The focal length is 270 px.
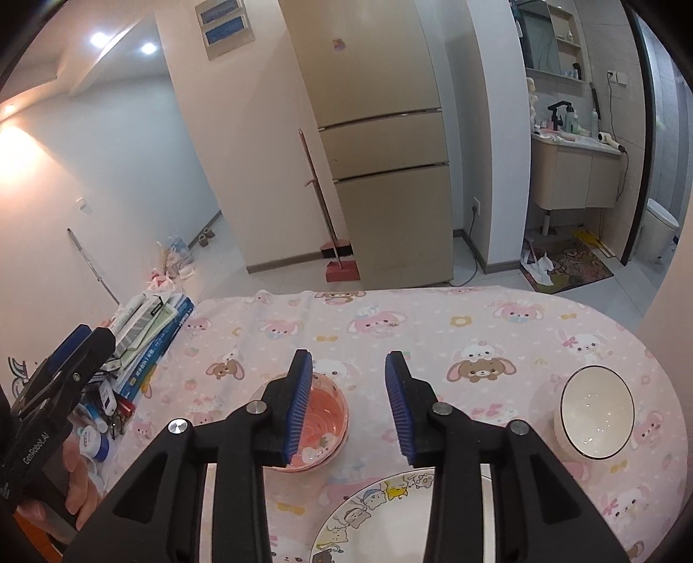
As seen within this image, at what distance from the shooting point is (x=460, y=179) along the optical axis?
5.000 ft

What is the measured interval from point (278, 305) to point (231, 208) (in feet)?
4.90

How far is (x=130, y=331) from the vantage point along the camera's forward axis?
0.45 meters

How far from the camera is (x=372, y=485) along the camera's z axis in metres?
0.20

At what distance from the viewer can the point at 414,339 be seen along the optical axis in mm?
384

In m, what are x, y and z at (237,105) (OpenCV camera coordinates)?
(-0.655, -1.116, 1.230)

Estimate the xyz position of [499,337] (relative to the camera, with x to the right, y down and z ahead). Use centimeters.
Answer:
(22.8, 7.2, 34.4)

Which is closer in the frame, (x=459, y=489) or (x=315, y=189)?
(x=459, y=489)

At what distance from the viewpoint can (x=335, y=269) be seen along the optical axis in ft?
5.57

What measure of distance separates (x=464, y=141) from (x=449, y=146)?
12.9cm

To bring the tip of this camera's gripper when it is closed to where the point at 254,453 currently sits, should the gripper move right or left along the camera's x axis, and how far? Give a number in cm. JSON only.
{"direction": "left", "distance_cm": 2.6}

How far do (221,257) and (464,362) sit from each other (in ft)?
8.54

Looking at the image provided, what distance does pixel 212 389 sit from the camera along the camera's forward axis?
385 millimetres

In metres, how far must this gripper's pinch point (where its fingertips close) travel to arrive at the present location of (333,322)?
0.32

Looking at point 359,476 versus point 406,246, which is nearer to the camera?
point 359,476

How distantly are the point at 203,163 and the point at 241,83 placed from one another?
0.60m

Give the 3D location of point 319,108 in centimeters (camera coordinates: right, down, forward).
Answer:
(-10.2, -72.6, 88.9)

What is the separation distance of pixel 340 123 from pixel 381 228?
0.53 metres

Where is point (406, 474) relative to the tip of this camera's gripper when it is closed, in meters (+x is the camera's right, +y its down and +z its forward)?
(0.056, 0.136, 0.071)

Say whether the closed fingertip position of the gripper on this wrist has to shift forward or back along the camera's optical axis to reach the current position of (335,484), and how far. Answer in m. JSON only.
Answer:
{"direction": "forward", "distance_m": 0.115}

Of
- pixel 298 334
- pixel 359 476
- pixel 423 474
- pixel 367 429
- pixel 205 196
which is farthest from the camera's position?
pixel 205 196

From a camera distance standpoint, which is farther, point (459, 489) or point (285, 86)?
point (285, 86)

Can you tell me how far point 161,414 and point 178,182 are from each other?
3219 mm

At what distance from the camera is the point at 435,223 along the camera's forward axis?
47.52 inches

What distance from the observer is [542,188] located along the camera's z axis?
1.10 metres

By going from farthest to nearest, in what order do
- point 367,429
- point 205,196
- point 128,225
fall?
point 205,196
point 128,225
point 367,429

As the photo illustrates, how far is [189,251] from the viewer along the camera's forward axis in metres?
2.62
